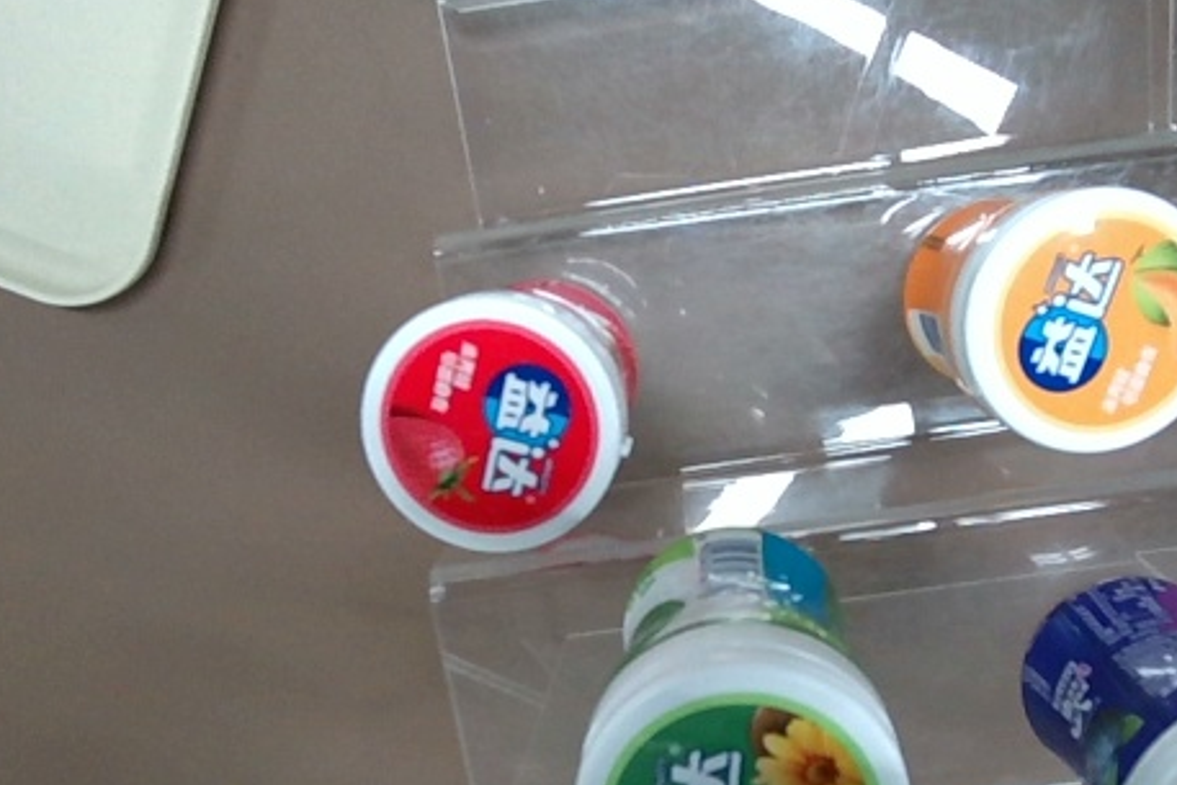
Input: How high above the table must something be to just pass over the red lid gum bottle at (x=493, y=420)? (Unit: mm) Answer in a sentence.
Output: Measured up from the table, the highest point of the red lid gum bottle at (x=493, y=420) is at 168 mm.
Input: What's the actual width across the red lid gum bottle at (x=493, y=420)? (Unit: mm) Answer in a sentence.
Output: To fit around the red lid gum bottle at (x=493, y=420), the fingers should spread 56 mm.
